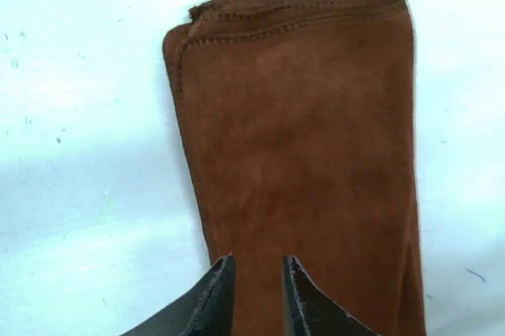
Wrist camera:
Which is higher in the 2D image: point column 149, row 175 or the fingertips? Point column 149, row 175 is higher in the 2D image.
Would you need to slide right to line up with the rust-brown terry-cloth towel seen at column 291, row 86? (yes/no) Yes.
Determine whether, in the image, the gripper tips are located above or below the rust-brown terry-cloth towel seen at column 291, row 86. In the image, the gripper tips are below the rust-brown terry-cloth towel seen at column 291, row 86.
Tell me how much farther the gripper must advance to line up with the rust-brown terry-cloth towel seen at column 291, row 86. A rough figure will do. 13cm along the approach axis.
